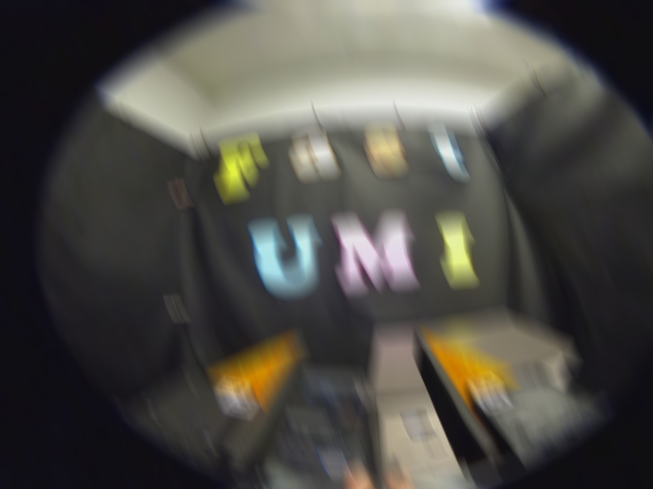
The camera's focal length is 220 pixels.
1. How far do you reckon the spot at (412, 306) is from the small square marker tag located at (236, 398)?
Looks like 984 millimeters.
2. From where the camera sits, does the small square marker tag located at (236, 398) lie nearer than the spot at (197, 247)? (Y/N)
Y
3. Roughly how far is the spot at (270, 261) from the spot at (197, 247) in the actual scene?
Around 470 millimeters, point to point.
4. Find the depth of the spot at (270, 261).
I'd estimate 1039 millimeters.
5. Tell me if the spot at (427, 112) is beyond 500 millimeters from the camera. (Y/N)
Y
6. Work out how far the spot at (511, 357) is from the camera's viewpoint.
I'd estimate 248 millimeters.
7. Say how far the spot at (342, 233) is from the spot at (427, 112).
Somewhere around 1089 millimeters.
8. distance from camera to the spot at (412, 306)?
About 915 millimeters from the camera.
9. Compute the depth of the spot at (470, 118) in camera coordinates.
About 1033 millimeters from the camera.
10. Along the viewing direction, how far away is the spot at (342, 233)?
1022 millimeters from the camera.
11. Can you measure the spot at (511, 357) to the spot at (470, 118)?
Roughly 1589 millimeters in a straight line.
